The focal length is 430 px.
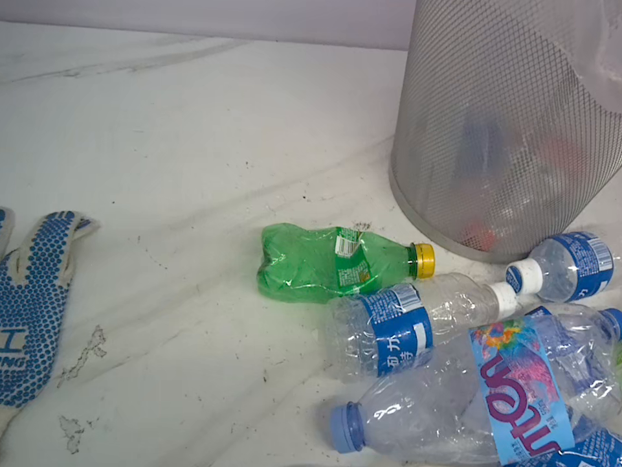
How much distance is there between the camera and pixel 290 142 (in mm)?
518

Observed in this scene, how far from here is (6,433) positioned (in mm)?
331

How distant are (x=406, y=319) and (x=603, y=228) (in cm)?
31.5

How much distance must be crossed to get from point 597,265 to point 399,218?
19.9 centimetres

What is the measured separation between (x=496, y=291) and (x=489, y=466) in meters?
0.132

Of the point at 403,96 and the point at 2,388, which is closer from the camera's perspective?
the point at 2,388

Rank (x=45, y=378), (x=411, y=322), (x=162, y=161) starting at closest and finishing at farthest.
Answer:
(x=411, y=322)
(x=45, y=378)
(x=162, y=161)

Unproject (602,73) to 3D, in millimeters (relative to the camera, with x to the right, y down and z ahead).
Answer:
(178, -92, 244)

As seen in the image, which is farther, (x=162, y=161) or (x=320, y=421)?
(x=162, y=161)

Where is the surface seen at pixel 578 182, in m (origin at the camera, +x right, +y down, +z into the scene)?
(0.226, -0.041, 0.336)

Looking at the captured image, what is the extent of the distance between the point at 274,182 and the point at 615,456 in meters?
0.381

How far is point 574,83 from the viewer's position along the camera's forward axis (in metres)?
0.266

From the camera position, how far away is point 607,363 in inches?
9.78

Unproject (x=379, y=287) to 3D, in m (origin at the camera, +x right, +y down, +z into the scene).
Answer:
(0.059, 0.043, 0.363)

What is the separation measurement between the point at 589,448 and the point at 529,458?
5.1cm

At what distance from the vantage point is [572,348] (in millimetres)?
259

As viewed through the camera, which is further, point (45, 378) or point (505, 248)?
point (505, 248)

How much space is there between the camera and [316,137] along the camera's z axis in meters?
0.524

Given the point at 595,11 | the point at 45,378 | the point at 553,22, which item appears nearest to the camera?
the point at 595,11

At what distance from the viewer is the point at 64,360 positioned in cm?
36.2

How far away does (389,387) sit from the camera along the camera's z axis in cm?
30.7

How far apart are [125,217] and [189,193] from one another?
0.060 metres

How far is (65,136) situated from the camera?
0.501 metres
